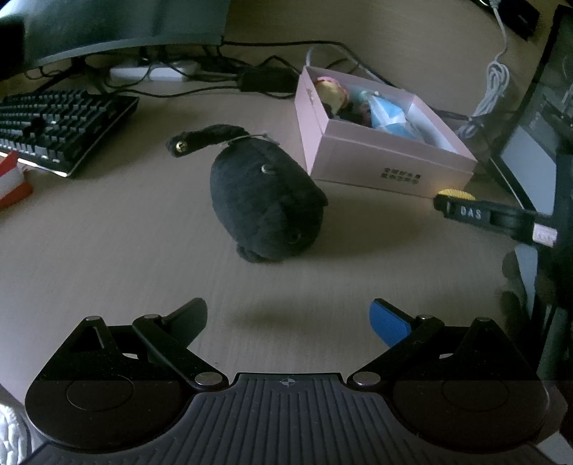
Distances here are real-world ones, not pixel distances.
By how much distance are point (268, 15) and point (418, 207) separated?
1.328ft

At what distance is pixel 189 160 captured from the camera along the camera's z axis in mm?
257

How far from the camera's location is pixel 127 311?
0.152 metres

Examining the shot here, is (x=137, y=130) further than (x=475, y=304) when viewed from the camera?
Yes

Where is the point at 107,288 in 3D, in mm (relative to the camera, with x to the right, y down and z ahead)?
(-128, 36, 158)

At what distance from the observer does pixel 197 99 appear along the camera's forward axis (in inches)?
13.80

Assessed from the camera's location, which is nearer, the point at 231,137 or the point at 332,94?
the point at 231,137

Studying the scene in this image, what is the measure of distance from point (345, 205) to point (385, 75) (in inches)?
13.38

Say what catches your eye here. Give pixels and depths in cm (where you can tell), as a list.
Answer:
- black plush toy (265, 204): 15.7 cm
- black keyboard (57, 125)
- pink box (386, 165): 25.5 cm

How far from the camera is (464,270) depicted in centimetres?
23.3

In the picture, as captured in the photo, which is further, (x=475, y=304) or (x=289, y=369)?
(x=475, y=304)

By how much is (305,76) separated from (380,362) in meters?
0.358

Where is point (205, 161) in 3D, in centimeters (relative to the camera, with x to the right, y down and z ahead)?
(-8.5, -7.9, 26.0)

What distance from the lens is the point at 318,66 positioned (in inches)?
16.47

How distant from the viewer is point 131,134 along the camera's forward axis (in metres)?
0.273

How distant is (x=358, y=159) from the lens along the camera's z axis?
0.249 meters

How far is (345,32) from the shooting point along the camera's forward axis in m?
0.362

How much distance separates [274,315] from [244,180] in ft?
0.292
